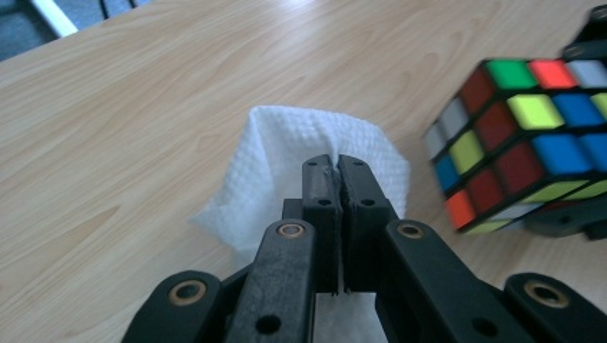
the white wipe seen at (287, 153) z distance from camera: 121 millimeters
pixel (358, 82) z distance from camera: 272 millimeters
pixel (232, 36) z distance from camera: 299 millimeters
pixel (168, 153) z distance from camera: 226 millimeters
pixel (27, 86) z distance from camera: 256 millimeters
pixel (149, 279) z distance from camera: 181 millimeters
